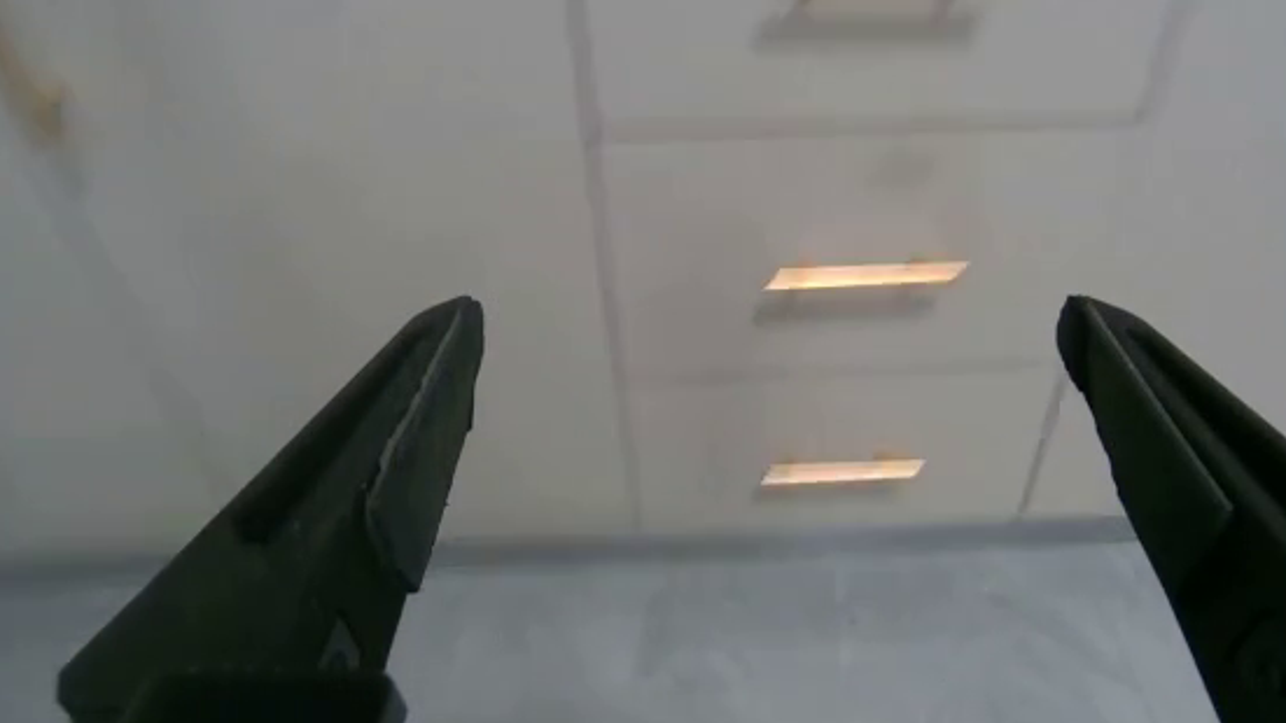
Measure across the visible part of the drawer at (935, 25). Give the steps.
True size ≈ 37.2 cm
Endpoints: (591, 25), (1161, 25)
Size in the image = 1161 - 591 = 570 px
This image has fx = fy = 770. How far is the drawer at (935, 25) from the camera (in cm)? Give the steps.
Distance = focal length × true size / size in the image = 770 × 37.2 / 570 = 50.3 cm
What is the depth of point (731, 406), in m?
0.672
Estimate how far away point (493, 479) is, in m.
0.723
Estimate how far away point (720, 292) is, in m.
0.603
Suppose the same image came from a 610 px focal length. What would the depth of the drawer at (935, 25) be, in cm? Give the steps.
Distance = focal length × true size / size in the image = 610 × 37.2 / 570 = 39.8 cm
